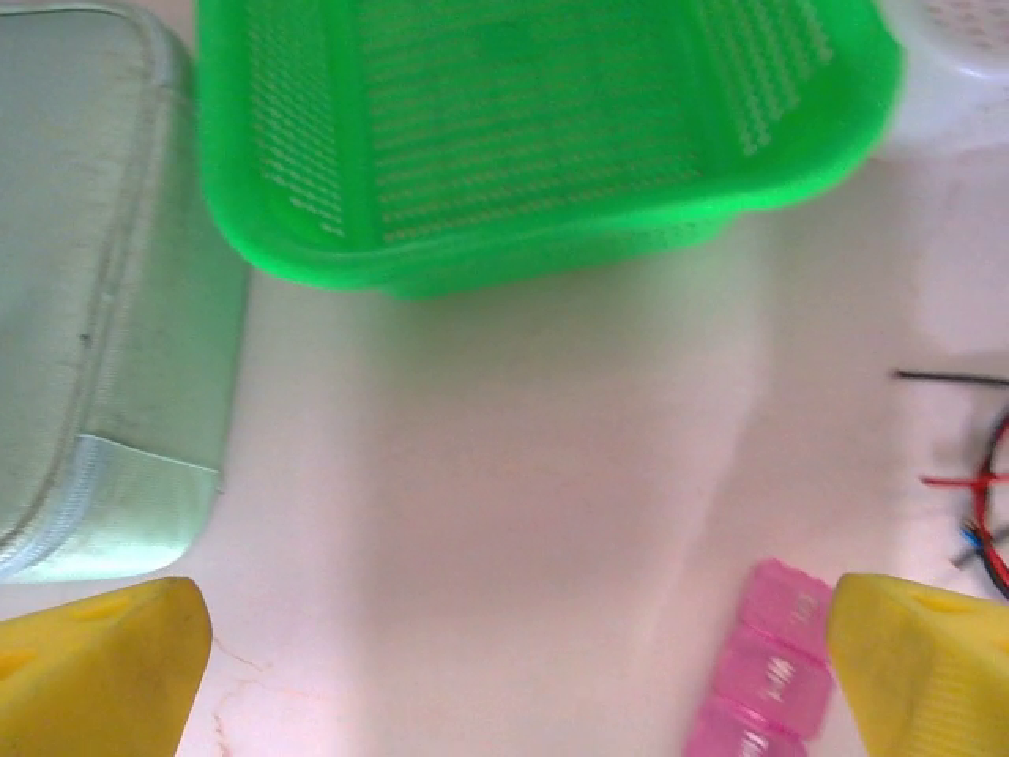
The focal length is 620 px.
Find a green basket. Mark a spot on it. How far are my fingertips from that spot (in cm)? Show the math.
Where the fingertips would meet: at (515, 608), depth ≈ 9.4 cm
Green basket: at (401, 145), depth ≈ 34.3 cm
Forward = object depth − fingertip depth = 34.3 − 9.4 = 24.9 cm
Right of the fingertips ≈ -5.9 cm
Down from the fingertips ≈ -16.3 cm
Total distance = √(forward² + right² + down²) = √(24.9² + (-5.9)² + (-16.3)²) = 30.3 cm
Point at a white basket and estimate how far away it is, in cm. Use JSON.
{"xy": [954, 103], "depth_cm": 24.0}
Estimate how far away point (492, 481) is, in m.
0.288
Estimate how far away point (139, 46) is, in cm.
27.1
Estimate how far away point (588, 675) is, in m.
0.260
